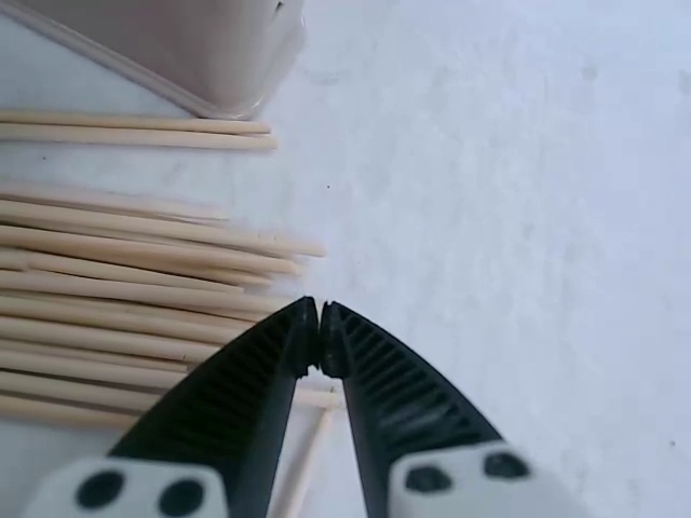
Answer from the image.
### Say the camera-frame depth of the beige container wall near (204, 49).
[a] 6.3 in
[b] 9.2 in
a

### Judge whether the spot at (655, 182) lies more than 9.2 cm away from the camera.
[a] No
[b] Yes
b

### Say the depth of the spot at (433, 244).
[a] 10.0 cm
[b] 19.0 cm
b

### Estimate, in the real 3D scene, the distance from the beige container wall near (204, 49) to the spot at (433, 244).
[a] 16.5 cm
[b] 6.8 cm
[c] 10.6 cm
c

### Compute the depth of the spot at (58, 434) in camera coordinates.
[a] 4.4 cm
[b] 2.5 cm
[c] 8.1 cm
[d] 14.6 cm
d

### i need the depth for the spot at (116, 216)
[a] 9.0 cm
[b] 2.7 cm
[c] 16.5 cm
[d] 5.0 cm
c

